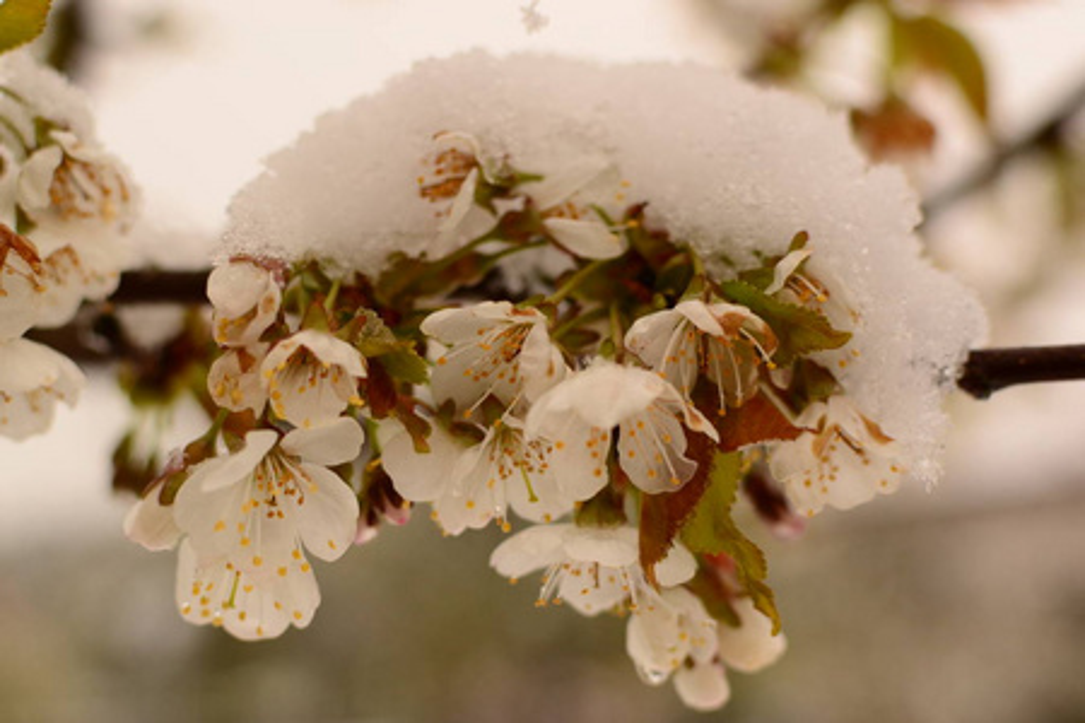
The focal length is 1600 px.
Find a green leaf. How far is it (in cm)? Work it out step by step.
Location: (729, 536)
Endpoints: (712, 461), (775, 632)
Apparent size = sqrt((775 - 712)^2 + (632 - 461)^2) = 182 px
Real size ≈ 2.7 cm
Distance = focal length * real size / apparent size = 1600 * 2.7 / 182 = 23.7 cm
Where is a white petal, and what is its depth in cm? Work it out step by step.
Location: (326, 514)
Endpoints: (317, 466), (331, 557)
Apparent size = sqrt((331 - 317)^2 + (557 - 466)^2) = 92 px
Real size ≈ 1.4 cm
Distance = focal length * real size / apparent size = 1600 * 1.4 / 92 = 24.3 cm
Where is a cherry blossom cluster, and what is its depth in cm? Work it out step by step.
Location: (524, 415)
Endpoints: (177, 451), (864, 415)
Apparent size = sqrt((864 - 177)^2 + (451 - 415)^2) = 688 px
Real size ≈ 10.4 cm
Distance = focal length * real size / apparent size = 1600 * 10.4 / 688 = 24.2 cm
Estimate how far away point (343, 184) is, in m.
0.270
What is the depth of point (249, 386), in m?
0.232
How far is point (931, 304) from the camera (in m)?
0.259
